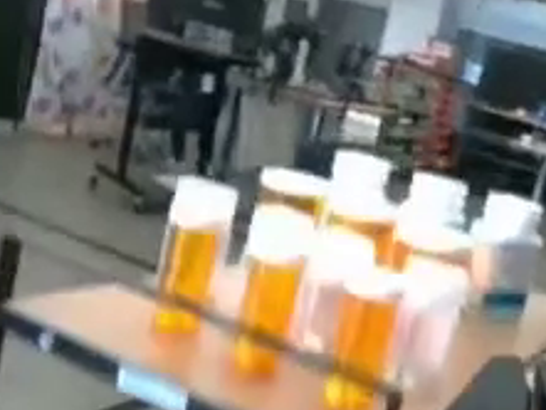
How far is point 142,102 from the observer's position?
4724 mm

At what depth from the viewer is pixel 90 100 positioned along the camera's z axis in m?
5.553

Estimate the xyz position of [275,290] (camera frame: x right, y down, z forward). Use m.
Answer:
(0.003, 0.042, 0.401)

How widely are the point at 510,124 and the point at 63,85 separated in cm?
279.1

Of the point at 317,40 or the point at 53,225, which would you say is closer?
the point at 53,225

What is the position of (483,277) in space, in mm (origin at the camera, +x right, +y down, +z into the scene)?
(156, 54, 581)

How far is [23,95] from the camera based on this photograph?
5.387 m

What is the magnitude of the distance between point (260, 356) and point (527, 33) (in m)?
4.906

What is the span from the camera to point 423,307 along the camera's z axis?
1.264 ft

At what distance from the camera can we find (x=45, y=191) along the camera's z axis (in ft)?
15.076

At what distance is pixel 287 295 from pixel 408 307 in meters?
0.060

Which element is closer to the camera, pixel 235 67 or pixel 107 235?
pixel 107 235

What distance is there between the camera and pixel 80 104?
5.521m

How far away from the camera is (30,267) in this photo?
3.430m

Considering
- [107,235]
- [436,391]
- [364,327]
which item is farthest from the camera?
[107,235]

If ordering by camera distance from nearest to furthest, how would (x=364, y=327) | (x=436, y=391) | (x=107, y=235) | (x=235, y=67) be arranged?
1. (x=364, y=327)
2. (x=436, y=391)
3. (x=107, y=235)
4. (x=235, y=67)

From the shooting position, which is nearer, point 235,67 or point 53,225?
point 53,225

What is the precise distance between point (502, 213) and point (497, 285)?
5.4cm

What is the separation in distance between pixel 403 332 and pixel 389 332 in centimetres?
1.5

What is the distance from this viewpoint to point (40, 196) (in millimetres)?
4469

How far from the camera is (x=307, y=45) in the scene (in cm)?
491.1

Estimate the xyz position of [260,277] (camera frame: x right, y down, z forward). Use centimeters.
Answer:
(-0.4, 3.6, 40.7)

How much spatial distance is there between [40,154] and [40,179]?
60.8 centimetres
